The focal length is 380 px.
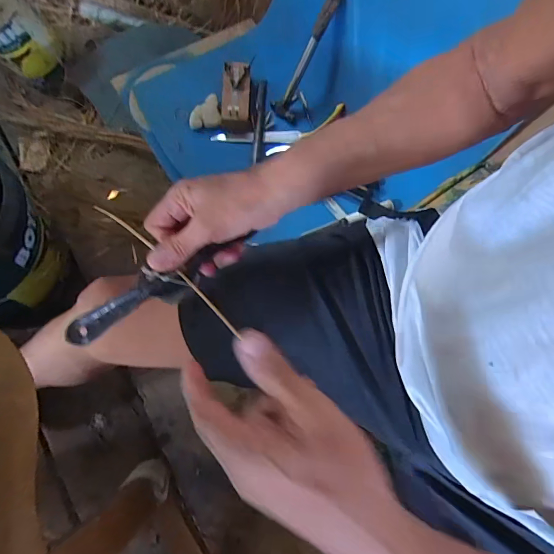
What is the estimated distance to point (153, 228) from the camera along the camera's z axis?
0.35 meters

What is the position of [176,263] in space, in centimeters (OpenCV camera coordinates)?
(-9.1, -1.2, 34.4)

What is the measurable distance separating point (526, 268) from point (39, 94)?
4.219ft

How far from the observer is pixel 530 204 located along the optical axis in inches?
8.63

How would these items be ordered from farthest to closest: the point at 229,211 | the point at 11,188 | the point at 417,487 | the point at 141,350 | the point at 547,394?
the point at 11,188
the point at 141,350
the point at 417,487
the point at 229,211
the point at 547,394

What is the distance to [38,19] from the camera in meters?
0.97

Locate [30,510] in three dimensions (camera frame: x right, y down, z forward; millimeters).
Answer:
(-196, 185, 302)

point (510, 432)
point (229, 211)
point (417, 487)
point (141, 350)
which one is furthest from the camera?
point (141, 350)

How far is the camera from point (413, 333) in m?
0.33

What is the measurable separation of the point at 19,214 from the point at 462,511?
0.74 metres

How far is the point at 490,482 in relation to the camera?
27.4cm

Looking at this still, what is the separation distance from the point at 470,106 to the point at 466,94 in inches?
0.42

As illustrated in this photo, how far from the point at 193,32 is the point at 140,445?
108.2 centimetres

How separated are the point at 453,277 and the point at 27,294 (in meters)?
0.72

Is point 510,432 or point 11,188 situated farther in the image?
point 11,188

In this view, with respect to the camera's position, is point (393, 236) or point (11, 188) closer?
point (393, 236)

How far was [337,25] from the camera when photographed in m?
0.69

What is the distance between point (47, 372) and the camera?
591 millimetres

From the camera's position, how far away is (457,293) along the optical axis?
27.7 cm

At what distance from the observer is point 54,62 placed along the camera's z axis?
101.2 cm

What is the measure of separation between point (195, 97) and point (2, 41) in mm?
582

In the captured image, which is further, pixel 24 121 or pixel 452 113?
pixel 24 121

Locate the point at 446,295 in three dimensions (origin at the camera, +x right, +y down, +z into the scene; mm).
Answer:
(125, 13, 288)
